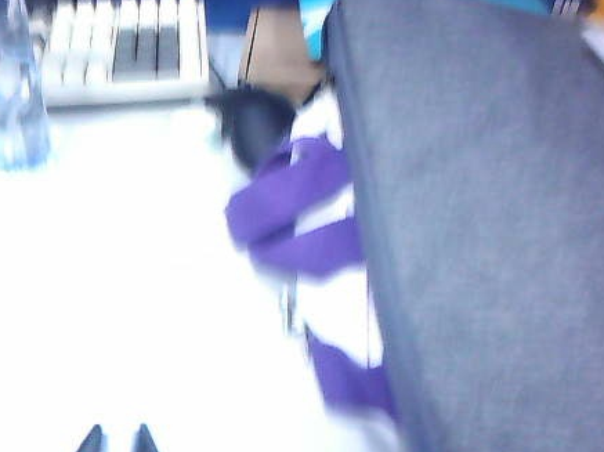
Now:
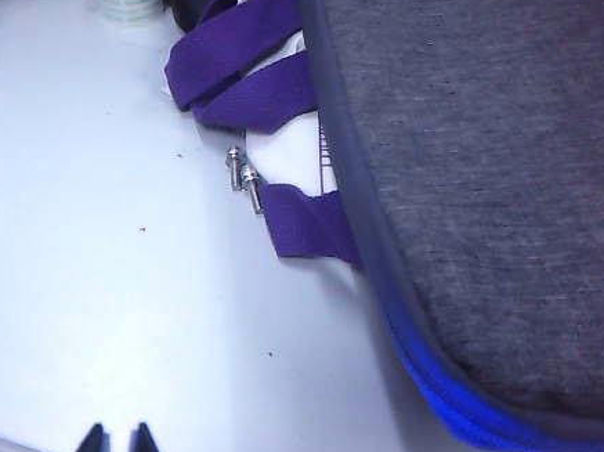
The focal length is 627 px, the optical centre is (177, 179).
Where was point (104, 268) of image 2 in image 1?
[162, 409]
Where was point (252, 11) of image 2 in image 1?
[306, 171]
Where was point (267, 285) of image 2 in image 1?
[313, 441]
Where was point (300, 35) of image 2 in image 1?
[350, 193]
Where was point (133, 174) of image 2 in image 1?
[191, 313]
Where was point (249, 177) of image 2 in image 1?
[300, 330]
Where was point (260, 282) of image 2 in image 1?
[307, 437]
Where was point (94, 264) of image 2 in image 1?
[153, 404]
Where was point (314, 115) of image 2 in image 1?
[362, 271]
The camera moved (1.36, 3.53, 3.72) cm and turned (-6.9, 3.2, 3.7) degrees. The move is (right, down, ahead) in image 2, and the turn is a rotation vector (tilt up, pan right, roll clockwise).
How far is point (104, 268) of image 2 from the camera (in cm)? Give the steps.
Same point in image 1: (162, 409)
Lens distortion: small
Corrected for the turn = (162, 409) rotated by (6.9, -3.2, -3.7) degrees = (140, 329)
Disparity in y = 329 - 268 = 61 px
Pixels from centre = 329 - 179 = 150 px
Depth = (focal length × move down - pixels from centre × move ahead) / disparity = (627 × 3.53 - 150 × 3.72) / 61 = (2213.31 - 558) / 61 = 1655.31 / 61 = 27.1 cm
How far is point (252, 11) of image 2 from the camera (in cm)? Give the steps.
Same point in image 1: (306, 171)
Lens distortion: small
Corrected for the turn = (306, 171) rotated by (6.9, -3.2, -3.7) degrees = (268, 88)
Disparity in y = 88 - 11 = 77 px
Pixels from centre = 88 - 179 = -91 px
Depth = (focal length × move down - pixels from centre × move ahead) / disparity = (627 × 3.53 - (-91) × 3.72) / 77 = (2213.31 - (-338.52)) / 77 = 2551.83 / 77 = 33.1 cm
